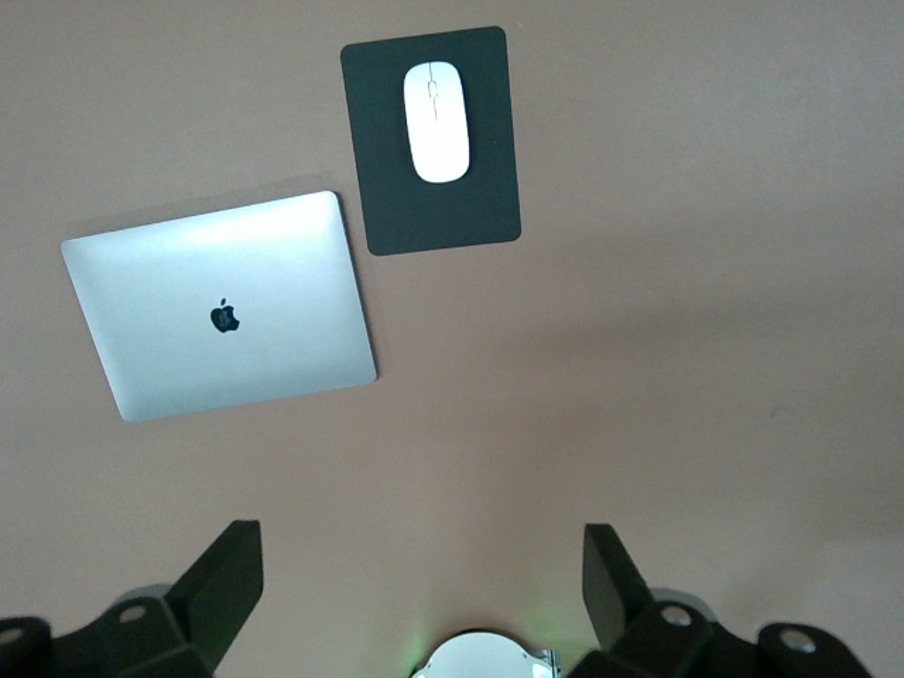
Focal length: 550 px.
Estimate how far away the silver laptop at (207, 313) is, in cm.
62.2
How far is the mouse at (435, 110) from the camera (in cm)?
51.8
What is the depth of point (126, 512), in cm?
66.9
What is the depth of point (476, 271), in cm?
59.4
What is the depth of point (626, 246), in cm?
58.6
